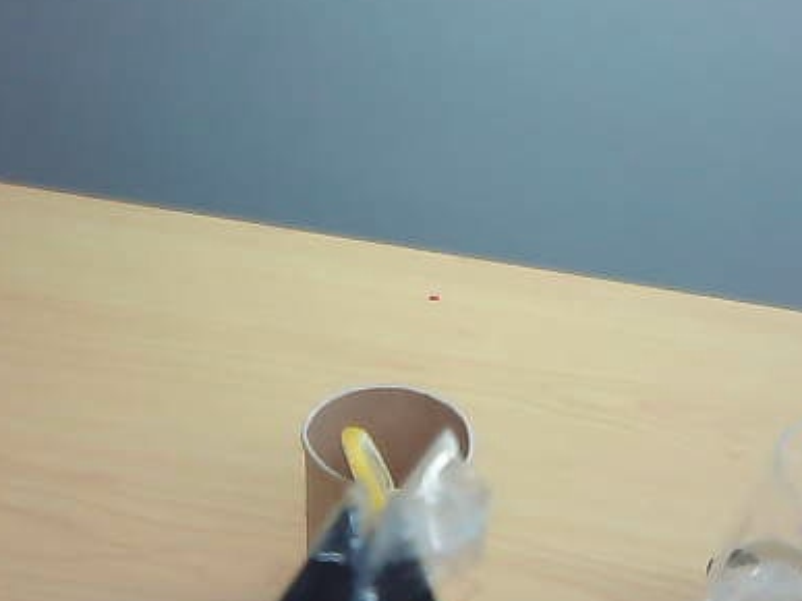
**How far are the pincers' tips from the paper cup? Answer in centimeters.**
The distance separating the paper cup from the fingertips is 35.6 cm.

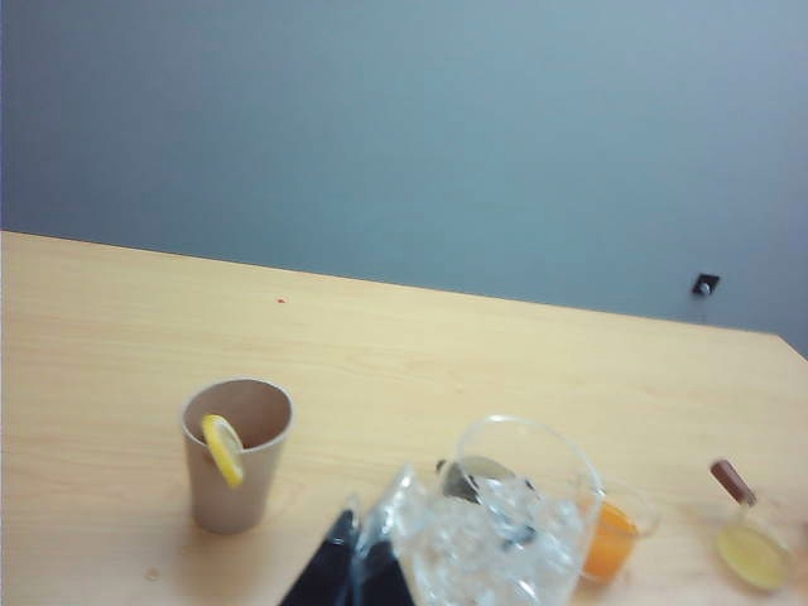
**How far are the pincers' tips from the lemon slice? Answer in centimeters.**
The distance separating the lemon slice from the fingertips is 27.6 cm.

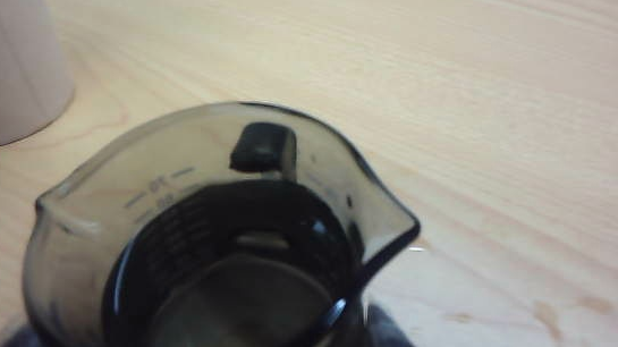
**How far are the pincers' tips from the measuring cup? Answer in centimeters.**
The distance separating the measuring cup from the fingertips is 4.7 cm.

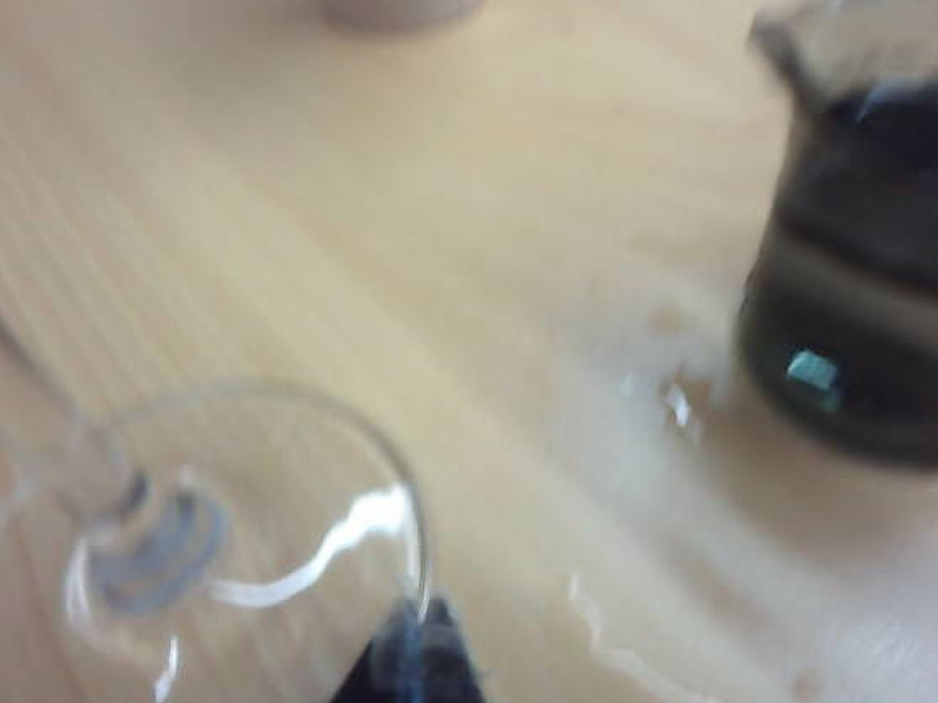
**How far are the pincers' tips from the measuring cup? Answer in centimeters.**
The distance separating the measuring cup from the fingertips is 7.4 cm.

